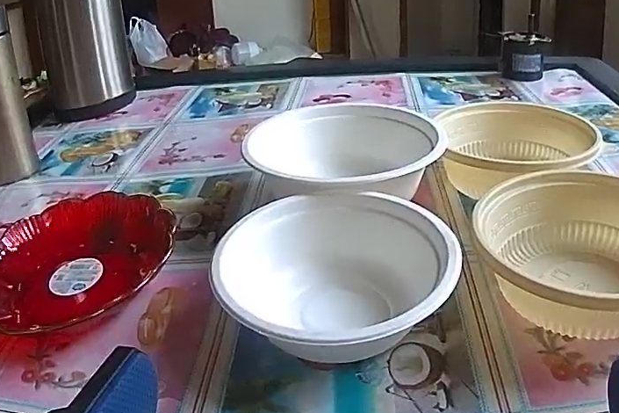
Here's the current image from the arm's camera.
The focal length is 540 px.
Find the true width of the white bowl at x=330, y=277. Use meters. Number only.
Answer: 0.123
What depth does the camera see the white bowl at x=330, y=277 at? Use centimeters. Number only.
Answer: 32.7
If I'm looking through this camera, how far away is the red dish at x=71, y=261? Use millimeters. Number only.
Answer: 347
